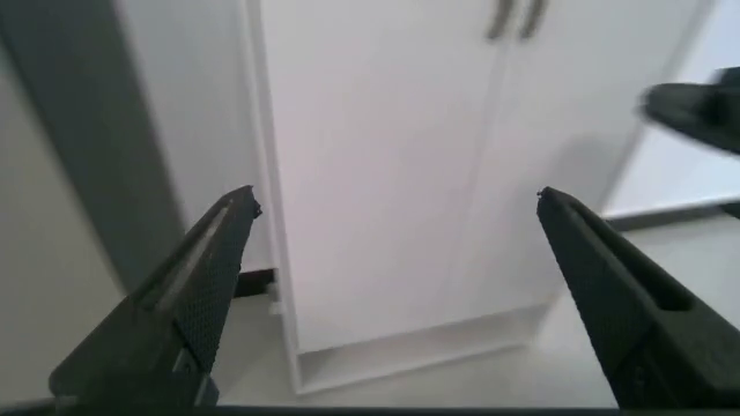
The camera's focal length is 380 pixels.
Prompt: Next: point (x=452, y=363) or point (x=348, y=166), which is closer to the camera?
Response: point (x=348, y=166)

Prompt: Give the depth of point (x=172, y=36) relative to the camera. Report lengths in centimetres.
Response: 57.9

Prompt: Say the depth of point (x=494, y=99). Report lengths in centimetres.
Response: 45.8

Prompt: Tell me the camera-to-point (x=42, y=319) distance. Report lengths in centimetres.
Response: 48.2

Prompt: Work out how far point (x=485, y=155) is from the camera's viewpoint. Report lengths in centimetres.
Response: 50.5

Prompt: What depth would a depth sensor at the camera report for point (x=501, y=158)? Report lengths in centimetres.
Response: 51.8

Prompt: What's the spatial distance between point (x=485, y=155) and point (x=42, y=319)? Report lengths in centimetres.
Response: 61.5

